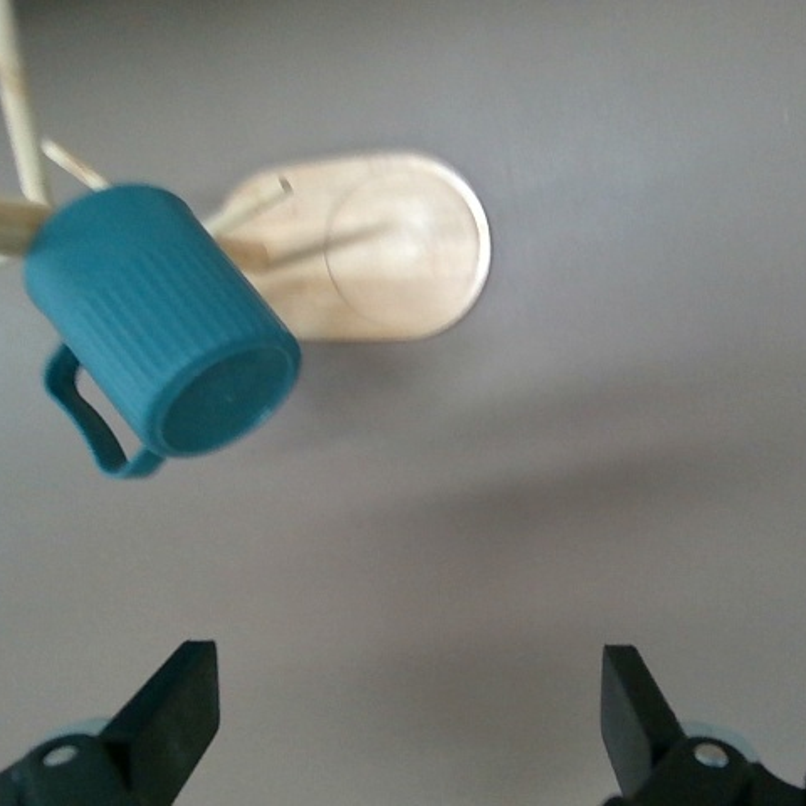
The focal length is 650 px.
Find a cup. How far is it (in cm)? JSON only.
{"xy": [151, 311], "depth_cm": 25.0}
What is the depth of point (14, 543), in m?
0.59
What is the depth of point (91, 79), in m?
0.51
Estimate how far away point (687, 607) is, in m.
0.53
